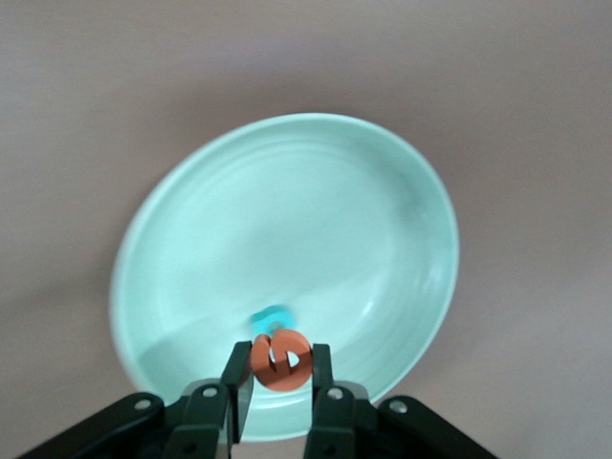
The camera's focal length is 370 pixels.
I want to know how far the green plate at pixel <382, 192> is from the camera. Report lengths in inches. Close to 8.6 inches.
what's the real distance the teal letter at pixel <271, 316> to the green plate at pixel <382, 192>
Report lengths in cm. Around 9.9 centimeters, point to point.
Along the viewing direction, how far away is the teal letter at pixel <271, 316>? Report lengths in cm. That's 22.1 centimeters.
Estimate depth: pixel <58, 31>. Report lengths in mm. Its depth is about 156 millimeters.
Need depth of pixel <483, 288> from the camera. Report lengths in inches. 11.2 inches or so.
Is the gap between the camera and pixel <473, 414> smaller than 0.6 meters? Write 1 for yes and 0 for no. 1
